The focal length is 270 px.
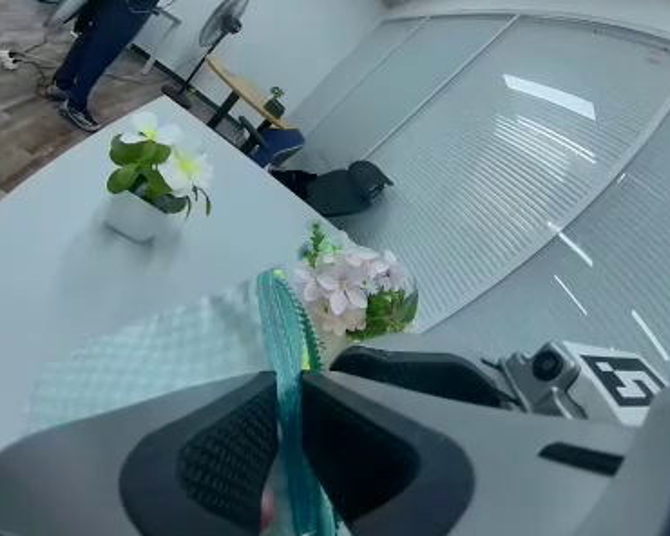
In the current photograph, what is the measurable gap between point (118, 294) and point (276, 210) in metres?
0.495

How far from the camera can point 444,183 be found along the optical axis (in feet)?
3.775

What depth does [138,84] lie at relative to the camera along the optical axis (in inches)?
72.81

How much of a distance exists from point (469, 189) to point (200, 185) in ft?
3.552

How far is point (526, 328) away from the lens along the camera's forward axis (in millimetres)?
720

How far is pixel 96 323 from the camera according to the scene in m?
0.195

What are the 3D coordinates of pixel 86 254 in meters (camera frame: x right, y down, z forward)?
(-0.258, -0.009, 0.215)

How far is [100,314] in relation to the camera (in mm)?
202

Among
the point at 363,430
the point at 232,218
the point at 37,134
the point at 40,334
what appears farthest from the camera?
the point at 37,134

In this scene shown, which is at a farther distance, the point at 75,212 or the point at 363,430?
the point at 75,212

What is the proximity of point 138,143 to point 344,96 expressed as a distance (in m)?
2.605

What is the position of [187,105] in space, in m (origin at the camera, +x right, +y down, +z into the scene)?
(-1.577, -1.786, 2.411)

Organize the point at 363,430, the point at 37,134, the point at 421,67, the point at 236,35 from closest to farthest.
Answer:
the point at 363,430 → the point at 37,134 → the point at 421,67 → the point at 236,35

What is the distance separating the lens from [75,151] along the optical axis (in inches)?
10.04

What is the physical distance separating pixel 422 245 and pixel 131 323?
3.379 ft

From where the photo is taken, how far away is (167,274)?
0.974 feet

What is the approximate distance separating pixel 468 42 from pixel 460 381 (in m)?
2.198

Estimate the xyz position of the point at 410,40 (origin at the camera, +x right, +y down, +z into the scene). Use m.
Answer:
(0.761, -2.007, 2.004)

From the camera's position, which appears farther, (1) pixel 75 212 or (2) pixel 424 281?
(2) pixel 424 281

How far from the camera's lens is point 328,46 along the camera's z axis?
272.6 cm

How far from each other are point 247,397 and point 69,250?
27.2cm

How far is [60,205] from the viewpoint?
209 millimetres

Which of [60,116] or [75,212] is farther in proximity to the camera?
[60,116]
